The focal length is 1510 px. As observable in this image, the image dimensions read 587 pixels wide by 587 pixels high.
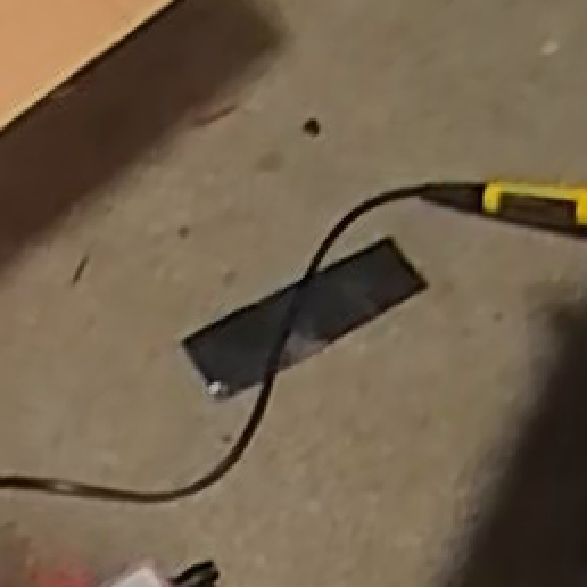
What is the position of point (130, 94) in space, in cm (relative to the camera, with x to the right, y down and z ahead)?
(-8.0, -9.9, 76.9)

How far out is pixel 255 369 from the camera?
0.696 metres

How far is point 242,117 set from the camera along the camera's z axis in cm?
78.0

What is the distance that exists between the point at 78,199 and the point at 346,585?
0.236m

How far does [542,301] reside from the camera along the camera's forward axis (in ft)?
2.376

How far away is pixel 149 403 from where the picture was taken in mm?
687

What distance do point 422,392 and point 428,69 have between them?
195mm

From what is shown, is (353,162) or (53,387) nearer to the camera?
(53,387)

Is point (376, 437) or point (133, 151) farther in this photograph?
point (133, 151)

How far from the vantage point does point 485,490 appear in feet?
2.210

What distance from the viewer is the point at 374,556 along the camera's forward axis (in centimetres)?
65.8

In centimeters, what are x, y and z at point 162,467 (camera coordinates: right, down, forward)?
(-5.8, 7.7, 67.2)

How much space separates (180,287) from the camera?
720 mm

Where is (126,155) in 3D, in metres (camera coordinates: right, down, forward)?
(-0.082, -0.067, 0.758)

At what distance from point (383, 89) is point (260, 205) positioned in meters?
0.099

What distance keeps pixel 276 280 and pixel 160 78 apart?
0.134 m

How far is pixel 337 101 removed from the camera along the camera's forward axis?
2.560 ft

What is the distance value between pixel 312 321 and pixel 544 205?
0.410 feet

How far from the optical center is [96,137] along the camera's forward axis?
75.7 centimetres

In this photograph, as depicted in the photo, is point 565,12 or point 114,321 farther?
point 565,12

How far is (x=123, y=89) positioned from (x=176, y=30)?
46 millimetres
